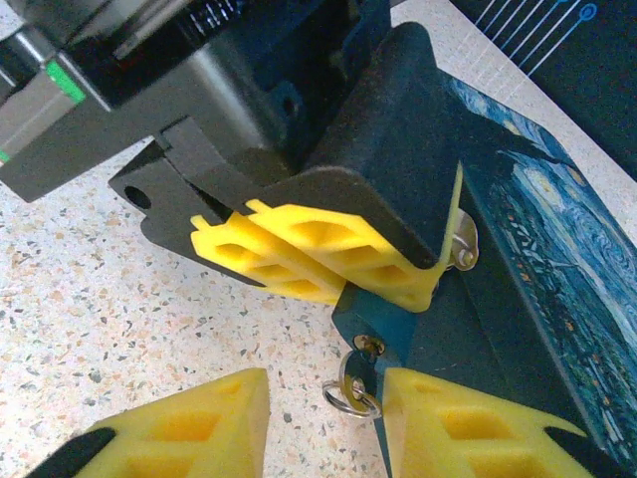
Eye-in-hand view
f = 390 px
Input: In this image, is the painted box seen at x=537, y=230 less than 68 millimetres from the tips of the fingers?
Output: nope
Input: In this image, is the small blue padlock seen at x=378, y=324 less than 40 millimetres from the tips of the fingers?
Output: yep
Input: i need the depth for the key seen at x=354, y=374
Use millimeters. A rough figure will do. Reply in plain English.
Output: I'd estimate 91 millimetres.
Input: How much lateral travel brings the tool tip in line with the key seen at x=354, y=374 in millimeters? A rough figure will do. Reply in plain English.
Output: It's 7 millimetres to the right.
